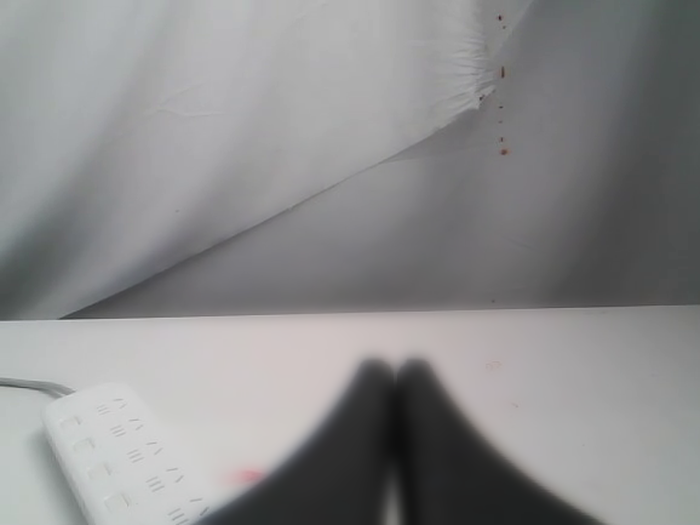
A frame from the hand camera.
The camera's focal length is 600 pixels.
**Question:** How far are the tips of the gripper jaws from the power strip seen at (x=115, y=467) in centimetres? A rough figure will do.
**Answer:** 38

